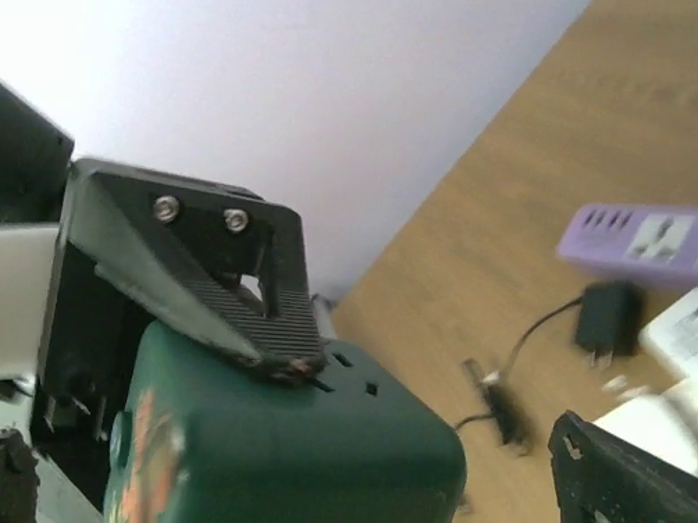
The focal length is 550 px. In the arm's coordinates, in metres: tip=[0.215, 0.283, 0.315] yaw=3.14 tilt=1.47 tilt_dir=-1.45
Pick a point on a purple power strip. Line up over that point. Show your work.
Purple power strip: pixel (669, 246)
Going straight down, the gripper lands at: (295, 456)
Gap right in the picture ~ 0.071 m
Gap up in the picture ~ 0.244 m
Picture right, in the arm's axes = (cos(yaw), sin(yaw)) = (cos(3.14), sin(3.14)) = (-1.000, 0.002)
Picture up, in the arm's axes = (-sin(yaw), cos(yaw)) = (-0.002, -1.000)
Move = gap right * picture right + gap up * picture up = 0.071 * (-1.000, 0.002) + 0.244 * (-0.002, -1.000) = (-0.071, -0.244) m
Target = tip + move = (0.215, 0.283) + (-0.071, -0.244) = (0.144, 0.039) m
Length of the move = sqrt((-0.071)**2 + (-0.244)**2) = 0.254 m
Lined up before the move (within 0.02 m)? 0.254 >= 0.02, so no
